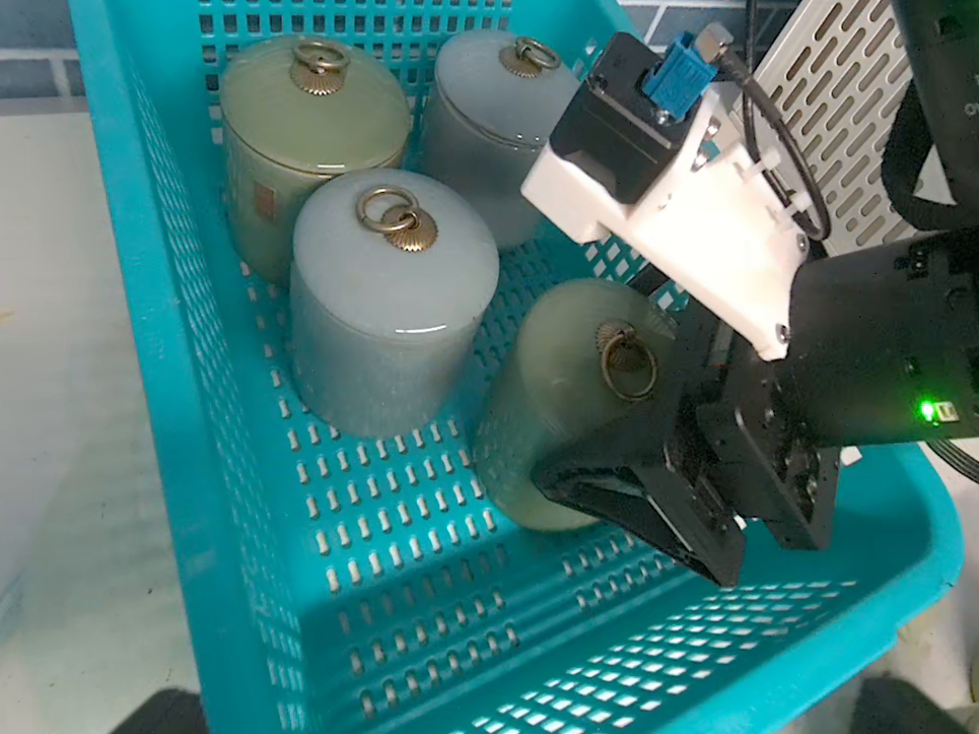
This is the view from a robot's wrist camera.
The green tea canister @ x=541, y=384 — how far ahead of the fingertips along the approach axis?
=> Approximately 15.1 cm.
Is the robot's tool lined up with the green tea canister @ x=541, y=384, allowing 2 cm of error? Write 1 for yes and 0 for no.
=> 0
